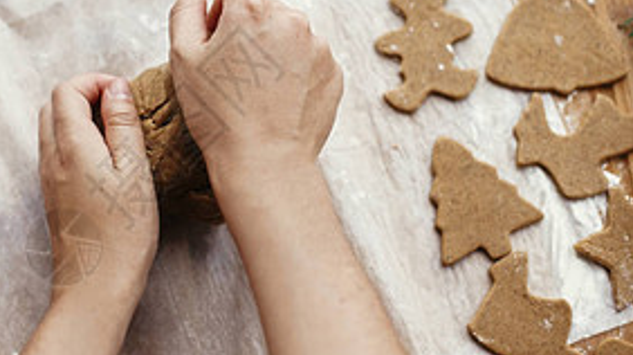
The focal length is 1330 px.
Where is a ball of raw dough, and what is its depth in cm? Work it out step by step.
Pixel: (171, 149)
Edges: (147, 70), (198, 219)
Span in pixels = sqrt((198 - 147)^2 + (219 - 70)^2) = 157 px
Physical span: about 8.3 cm
Distance = focal length * physical span / span in pixels = 1330 * 8.3 / 157 = 70.3 cm
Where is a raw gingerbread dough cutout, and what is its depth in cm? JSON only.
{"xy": [425, 41], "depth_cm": 76.3}
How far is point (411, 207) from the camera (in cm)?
75.0
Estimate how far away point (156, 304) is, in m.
0.734
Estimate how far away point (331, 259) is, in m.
0.650
